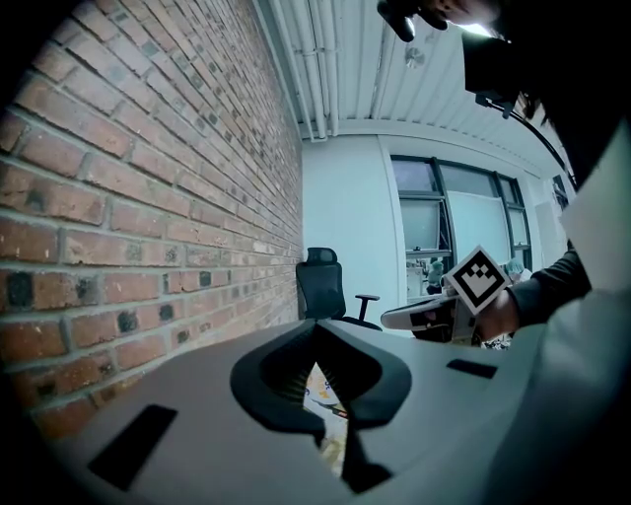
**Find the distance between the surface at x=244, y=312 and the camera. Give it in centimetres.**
about 49.5 cm

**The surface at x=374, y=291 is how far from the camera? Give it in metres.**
about 1.526 m

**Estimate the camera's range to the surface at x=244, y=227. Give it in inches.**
about 20.8 in

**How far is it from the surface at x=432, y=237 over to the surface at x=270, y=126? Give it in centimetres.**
about 239.2 cm

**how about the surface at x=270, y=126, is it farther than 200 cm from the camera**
no

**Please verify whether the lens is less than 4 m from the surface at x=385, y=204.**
yes

